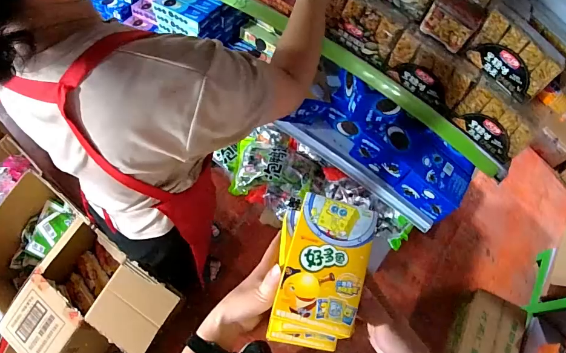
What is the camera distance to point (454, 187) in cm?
106.7

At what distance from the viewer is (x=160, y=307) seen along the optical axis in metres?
0.781

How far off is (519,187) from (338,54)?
70.42 inches

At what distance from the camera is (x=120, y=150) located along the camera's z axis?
413 millimetres

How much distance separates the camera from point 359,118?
1.088m

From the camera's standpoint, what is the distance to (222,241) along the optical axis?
5.419 ft

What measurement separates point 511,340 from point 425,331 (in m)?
0.497

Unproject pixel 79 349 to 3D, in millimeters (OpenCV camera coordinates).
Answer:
(-530, 417, 770)

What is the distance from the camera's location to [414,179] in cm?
105.8

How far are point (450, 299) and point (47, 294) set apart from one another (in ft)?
5.242

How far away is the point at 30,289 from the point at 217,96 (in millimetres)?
709

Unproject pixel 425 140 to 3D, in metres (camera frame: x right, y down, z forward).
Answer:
(0.425, -0.121, 1.063)

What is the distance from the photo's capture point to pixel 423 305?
4.963 feet

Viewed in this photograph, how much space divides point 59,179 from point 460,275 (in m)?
1.810

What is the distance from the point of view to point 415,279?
1589mm

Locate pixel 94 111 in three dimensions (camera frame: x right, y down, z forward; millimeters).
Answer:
(-206, -80, 369)

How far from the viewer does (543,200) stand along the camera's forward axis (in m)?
2.017
